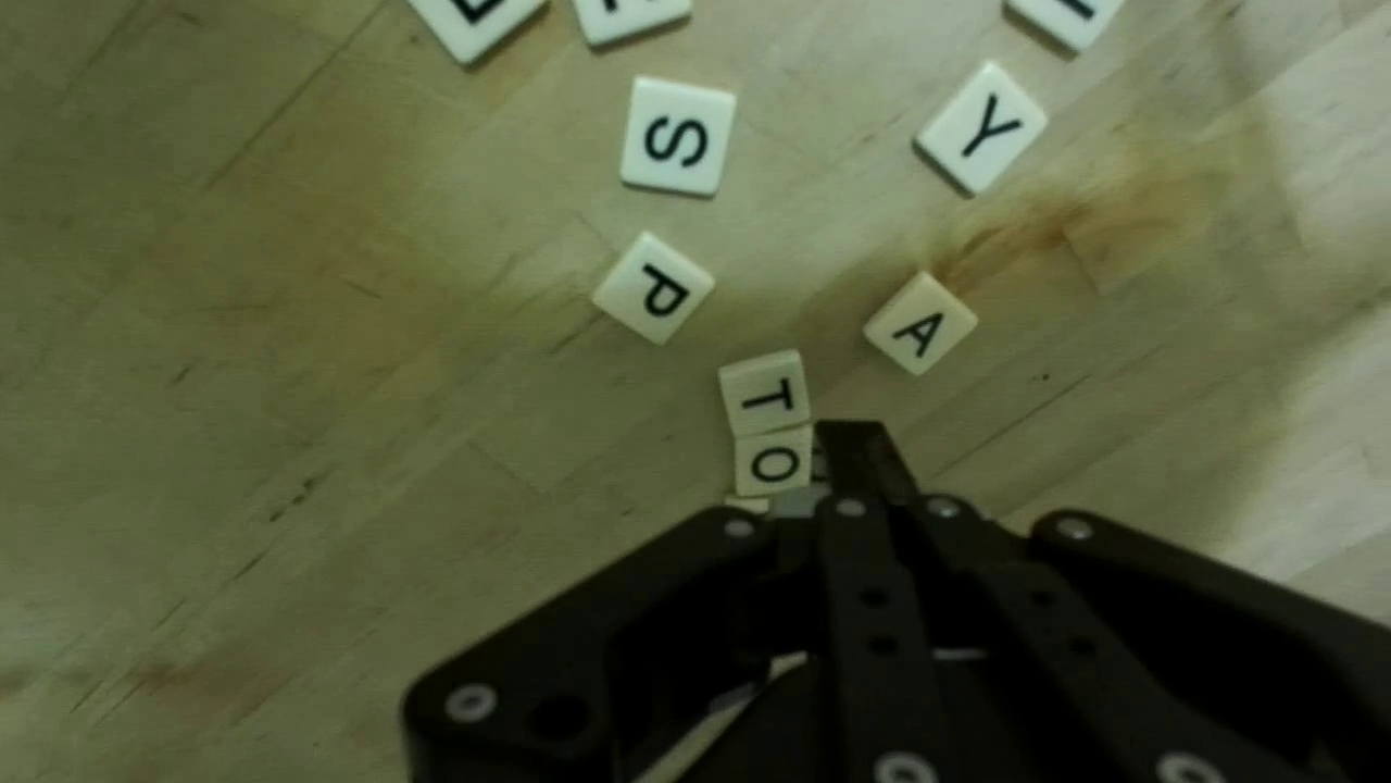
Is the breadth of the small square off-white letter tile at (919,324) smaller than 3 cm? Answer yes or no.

yes

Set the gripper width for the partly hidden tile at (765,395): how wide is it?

1.9 cm

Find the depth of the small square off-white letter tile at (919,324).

17.5 cm

